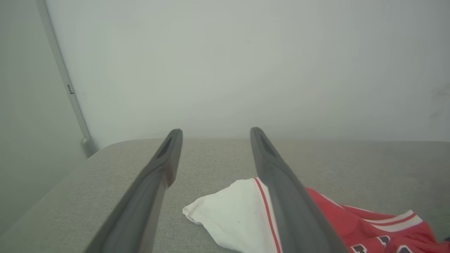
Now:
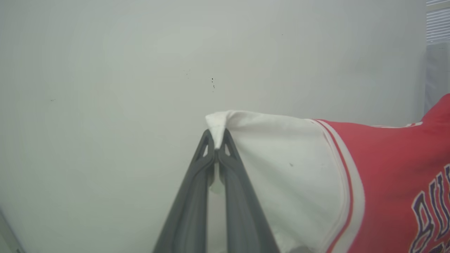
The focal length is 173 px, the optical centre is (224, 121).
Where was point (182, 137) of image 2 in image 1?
[226, 12]
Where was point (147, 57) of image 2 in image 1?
out of view
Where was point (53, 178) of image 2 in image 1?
[97, 28]
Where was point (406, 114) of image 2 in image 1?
out of view
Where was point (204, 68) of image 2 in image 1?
out of view
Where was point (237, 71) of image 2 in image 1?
out of view
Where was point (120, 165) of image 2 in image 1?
[158, 29]
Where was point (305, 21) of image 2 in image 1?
out of view
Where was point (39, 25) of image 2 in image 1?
out of view
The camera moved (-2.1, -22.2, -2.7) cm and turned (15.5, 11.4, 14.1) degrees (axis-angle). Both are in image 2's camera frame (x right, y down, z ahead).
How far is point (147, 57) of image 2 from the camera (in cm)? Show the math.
Same point in image 1: out of view, so can't triangulate
Depth: about 54.4 cm
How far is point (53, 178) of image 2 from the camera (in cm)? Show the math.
Same point in image 1: (97, 28)
Lens distortion: too large to triangulate
Depth: about 52.3 cm
